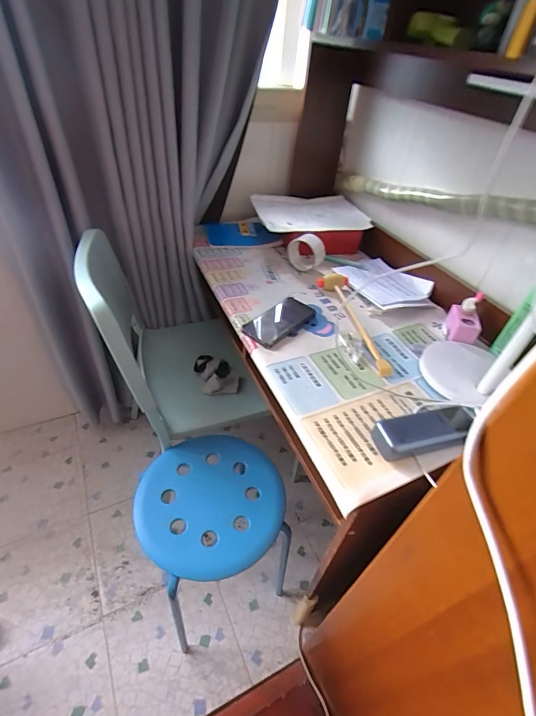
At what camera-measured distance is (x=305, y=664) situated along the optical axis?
94.3 centimetres

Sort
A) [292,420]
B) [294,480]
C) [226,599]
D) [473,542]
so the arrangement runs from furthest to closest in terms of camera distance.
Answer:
[294,480]
[226,599]
[292,420]
[473,542]

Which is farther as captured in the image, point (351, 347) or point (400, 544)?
point (351, 347)

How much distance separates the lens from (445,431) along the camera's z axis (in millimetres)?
537

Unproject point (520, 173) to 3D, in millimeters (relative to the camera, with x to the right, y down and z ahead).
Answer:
(507, -370, 724)

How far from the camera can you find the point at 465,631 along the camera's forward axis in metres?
0.36

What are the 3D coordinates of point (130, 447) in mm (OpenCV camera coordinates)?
(-535, 349, 1402)

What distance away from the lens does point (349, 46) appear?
2.823 feet

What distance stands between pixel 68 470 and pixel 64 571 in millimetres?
357

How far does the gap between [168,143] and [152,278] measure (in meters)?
0.38

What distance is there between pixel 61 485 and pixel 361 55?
156.3 cm

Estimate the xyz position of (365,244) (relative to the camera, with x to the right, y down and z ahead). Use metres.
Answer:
(0.280, -0.326, 1.034)

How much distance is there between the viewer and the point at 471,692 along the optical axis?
376 mm

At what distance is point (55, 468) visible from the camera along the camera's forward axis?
4.321 feet

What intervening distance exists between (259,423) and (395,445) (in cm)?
98.5

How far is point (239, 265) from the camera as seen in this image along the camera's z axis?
0.96 meters

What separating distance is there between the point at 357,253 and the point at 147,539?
0.91m

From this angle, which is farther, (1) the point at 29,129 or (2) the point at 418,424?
(1) the point at 29,129

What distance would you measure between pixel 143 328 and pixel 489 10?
3.518ft

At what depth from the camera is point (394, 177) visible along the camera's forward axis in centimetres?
126.4

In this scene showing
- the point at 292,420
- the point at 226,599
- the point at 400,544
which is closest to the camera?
the point at 400,544

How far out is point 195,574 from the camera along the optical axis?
0.67 meters

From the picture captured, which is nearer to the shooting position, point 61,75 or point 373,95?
point 61,75
